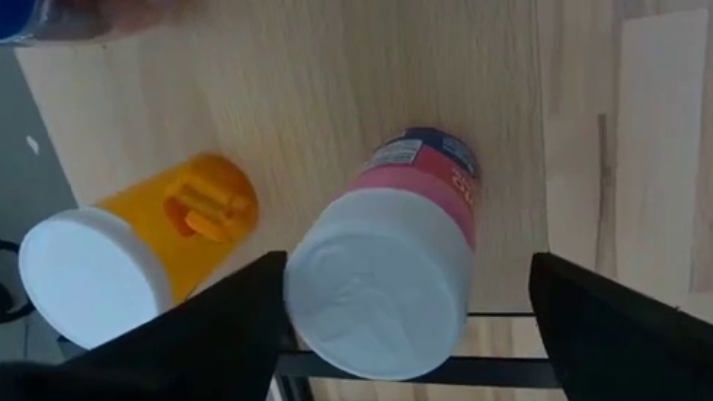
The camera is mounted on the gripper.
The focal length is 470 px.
distance the white cap at [381, 291] and the surface at [686, 134]
I need it in cm. Round it. Spell it out.
Answer:
twenty-six centimetres
Find the distance between the white cap at [381, 291] and the camera. I need it in cm. Round it. Spell it out.
Answer:
nine centimetres
Depth reading at the surface at [198, 314] (cm)? Round it. Spell it out.
Answer:
seven centimetres
Tell me how far into the scene the surface at [38, 69] sits, measured from the camera. I need it in cm. Round it. Spell it out.
Answer:
nineteen centimetres
depth of the surface at [686, 134]
I need it in cm. Round it. Spell it out.
Answer:
twenty-six centimetres
